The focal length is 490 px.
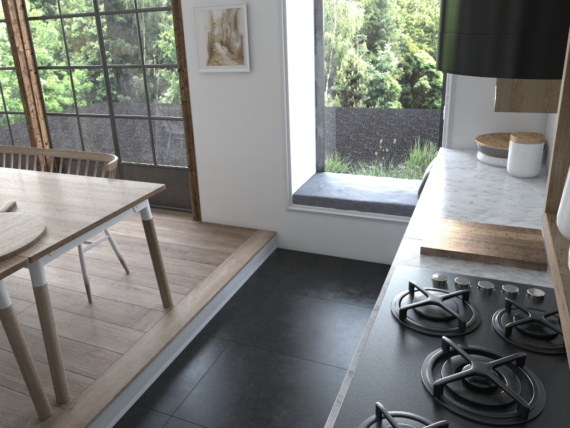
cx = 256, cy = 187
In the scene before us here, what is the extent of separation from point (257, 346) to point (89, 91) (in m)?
2.85

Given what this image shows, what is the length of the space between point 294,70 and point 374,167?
1.07 meters

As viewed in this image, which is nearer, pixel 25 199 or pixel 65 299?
pixel 25 199

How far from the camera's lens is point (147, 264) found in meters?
3.46

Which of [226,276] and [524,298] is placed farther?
[226,276]

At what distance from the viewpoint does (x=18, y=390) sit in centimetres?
232

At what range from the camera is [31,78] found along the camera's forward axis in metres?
4.57

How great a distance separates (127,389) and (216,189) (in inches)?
75.9

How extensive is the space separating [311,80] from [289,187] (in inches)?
34.7

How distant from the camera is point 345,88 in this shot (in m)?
3.89

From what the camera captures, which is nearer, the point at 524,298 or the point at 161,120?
the point at 524,298

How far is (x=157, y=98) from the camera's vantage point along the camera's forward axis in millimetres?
4128

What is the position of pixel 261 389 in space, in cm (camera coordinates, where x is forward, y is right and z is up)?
(243, 3, -100)

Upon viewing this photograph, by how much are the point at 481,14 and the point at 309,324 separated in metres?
2.37

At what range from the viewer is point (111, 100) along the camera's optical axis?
4.33 metres

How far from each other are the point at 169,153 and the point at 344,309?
2.06m

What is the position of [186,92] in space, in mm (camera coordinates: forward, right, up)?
(3813, -544, 739)

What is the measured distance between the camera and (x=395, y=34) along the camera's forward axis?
3608mm

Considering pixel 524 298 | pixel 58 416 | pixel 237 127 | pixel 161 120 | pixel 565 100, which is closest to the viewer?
pixel 565 100

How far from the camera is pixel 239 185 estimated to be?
12.7ft

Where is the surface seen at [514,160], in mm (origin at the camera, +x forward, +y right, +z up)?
(2489, 1305, 136)

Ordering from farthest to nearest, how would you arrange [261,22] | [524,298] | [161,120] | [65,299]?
[161,120] → [261,22] → [65,299] → [524,298]

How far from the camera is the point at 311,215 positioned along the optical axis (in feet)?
12.1
